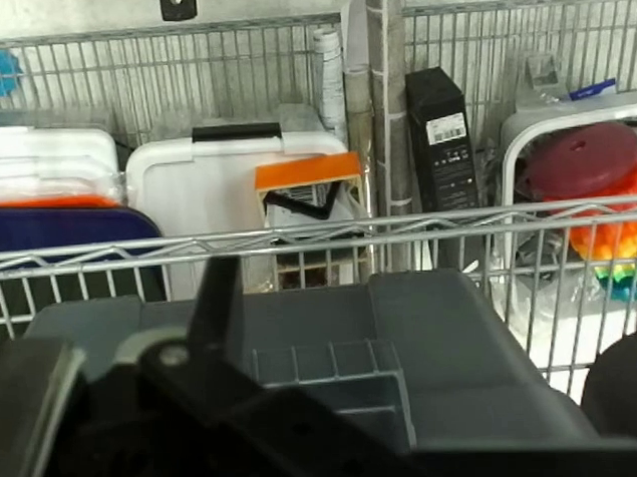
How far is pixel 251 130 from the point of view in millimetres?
949

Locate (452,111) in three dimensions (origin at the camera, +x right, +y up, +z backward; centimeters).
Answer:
(18.4, 17.4, -100.2)

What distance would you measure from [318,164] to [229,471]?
835 millimetres

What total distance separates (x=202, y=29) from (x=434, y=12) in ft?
1.130

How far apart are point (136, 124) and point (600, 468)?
3.598 feet

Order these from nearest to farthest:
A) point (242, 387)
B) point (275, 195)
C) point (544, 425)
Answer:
point (242, 387)
point (544, 425)
point (275, 195)

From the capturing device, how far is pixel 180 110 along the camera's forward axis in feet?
3.672

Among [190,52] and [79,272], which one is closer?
[79,272]

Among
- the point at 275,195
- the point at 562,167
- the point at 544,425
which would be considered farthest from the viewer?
the point at 562,167

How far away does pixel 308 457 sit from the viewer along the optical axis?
86mm

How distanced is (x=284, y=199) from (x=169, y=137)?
0.173 metres

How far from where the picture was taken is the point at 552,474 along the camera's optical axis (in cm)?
9.3

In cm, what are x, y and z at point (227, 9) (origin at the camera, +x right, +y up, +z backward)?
(-13.7, 34.5, -108.9)

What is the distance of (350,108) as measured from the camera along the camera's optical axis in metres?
1.087

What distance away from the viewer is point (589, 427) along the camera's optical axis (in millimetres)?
399

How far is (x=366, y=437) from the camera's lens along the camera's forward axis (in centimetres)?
9.1

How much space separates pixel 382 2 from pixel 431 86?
0.446 ft

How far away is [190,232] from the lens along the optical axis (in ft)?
3.216

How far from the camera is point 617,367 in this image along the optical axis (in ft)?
1.888

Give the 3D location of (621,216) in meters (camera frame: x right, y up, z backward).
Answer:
(0.223, 0.016, -0.543)

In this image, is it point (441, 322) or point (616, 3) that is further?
point (616, 3)

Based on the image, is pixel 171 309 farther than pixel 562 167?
No

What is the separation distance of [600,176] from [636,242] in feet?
0.346
